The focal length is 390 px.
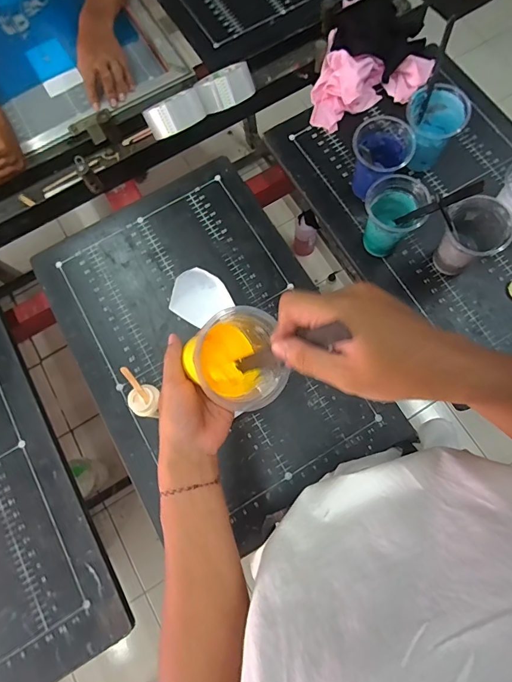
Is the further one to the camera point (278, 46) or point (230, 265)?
point (278, 46)

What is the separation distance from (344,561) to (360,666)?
0.338 feet

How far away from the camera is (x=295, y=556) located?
0.360 meters

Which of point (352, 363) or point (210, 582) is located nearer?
point (352, 363)

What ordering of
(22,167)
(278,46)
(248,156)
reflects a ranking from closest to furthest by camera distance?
(22,167), (278,46), (248,156)

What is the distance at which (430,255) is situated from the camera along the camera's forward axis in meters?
0.621

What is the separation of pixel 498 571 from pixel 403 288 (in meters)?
0.458

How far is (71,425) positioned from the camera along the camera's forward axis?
1.414m

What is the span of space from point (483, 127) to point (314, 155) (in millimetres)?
309

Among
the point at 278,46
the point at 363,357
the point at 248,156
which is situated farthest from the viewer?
the point at 248,156

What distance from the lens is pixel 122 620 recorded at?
0.546 metres

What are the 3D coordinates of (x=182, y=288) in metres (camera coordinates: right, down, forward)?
(-0.116, -0.085, 0.627)

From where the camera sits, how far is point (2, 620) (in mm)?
560

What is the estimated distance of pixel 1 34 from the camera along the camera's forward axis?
2.646ft

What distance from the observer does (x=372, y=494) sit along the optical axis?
381mm

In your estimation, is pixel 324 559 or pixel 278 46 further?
pixel 278 46

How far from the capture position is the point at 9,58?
0.791m

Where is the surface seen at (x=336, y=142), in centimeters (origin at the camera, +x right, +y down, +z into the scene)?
(15.0, -36.6, 70.0)

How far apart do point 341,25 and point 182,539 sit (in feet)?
2.869

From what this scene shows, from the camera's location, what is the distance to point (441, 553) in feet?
0.907

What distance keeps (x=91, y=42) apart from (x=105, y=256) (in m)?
0.394

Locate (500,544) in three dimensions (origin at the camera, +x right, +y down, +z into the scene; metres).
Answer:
(0.159, 0.132, 0.250)

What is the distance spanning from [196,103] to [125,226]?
24.7cm
